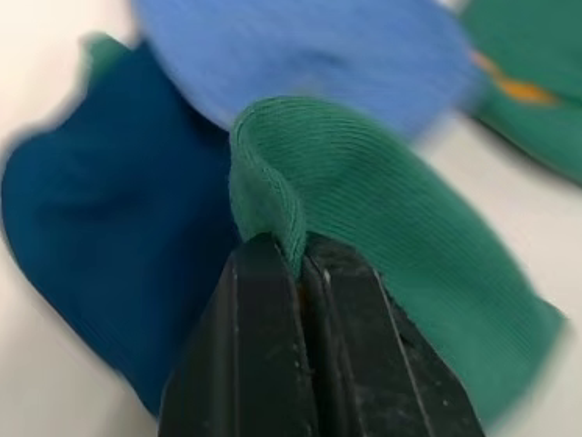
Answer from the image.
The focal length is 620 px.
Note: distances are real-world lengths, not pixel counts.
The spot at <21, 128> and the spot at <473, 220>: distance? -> 13cm
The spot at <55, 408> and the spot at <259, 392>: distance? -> 10cm
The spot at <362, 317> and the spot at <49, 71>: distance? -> 16cm
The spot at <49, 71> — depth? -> 19cm
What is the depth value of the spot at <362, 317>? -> 7cm
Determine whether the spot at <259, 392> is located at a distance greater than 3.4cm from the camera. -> yes
